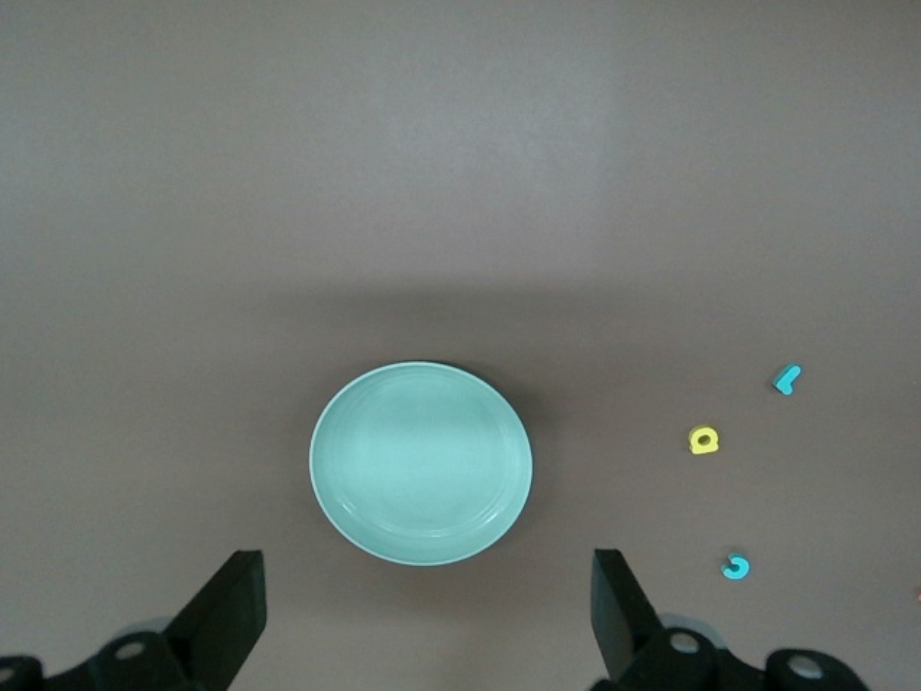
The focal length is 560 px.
the green plate measured width	7.7in.
sensor-to-green plate distance	20.2in.
